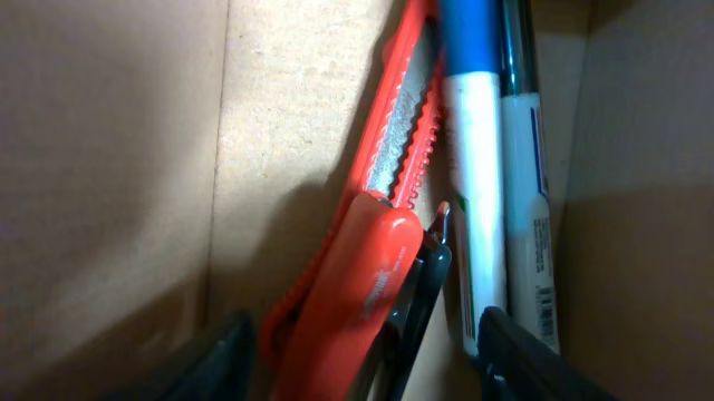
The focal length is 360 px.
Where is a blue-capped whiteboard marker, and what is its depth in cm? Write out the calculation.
Location: (470, 16)
Edges: (451, 178), (501, 177)
Span in pixels = sqrt((501 - 451)^2 + (178 - 177)^2) = 50 px
Physical span ≈ 1.6 cm
Distance from the camera = focal length * physical span / span in pixels = 360 * 1.6 / 50 = 11.5 cm
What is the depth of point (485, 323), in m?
0.08
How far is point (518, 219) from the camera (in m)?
0.12
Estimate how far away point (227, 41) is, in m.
0.13
